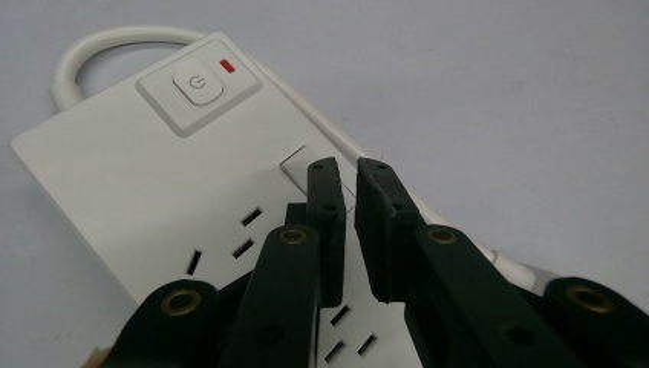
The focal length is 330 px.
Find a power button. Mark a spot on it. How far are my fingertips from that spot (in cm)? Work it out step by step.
Where the fingertips would meet: at (354, 190), depth: about 11.2 cm
Power button: at (196, 82), depth: about 12.5 cm
Ahead = object depth - fingertip depth = 12.5 - 11.2 = 1.3 cm
Right of the fingertips: about -5.8 cm
Down from the fingertips: about -4.0 cm
Total distance = sqrt(ahead^2 + right^2 + down^2) = sqrt(1.3^2 + (-5.8)^2 + (-4.0)^2) = 7.2 cm
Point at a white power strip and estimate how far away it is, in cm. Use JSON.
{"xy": [167, 164], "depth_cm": 11.5}
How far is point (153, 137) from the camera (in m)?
0.117
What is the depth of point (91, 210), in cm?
10.5
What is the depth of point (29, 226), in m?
0.122
